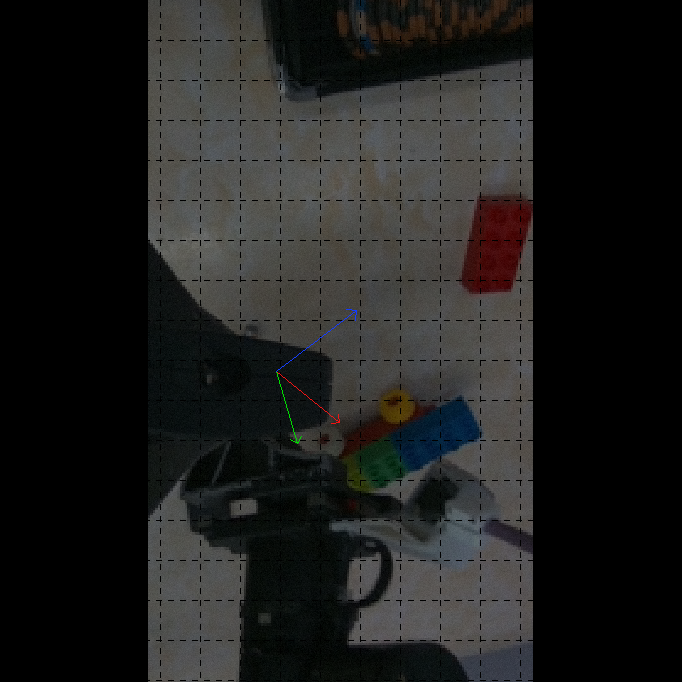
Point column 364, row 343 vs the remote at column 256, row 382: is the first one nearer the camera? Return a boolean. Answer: false
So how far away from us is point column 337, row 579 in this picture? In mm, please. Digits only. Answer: 289
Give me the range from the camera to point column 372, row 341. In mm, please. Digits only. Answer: 427
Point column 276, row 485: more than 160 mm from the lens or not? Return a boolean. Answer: true
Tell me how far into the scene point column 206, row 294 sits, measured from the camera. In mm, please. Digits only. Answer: 373
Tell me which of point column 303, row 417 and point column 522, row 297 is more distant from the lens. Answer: point column 522, row 297
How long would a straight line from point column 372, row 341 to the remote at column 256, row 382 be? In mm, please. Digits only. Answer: 357
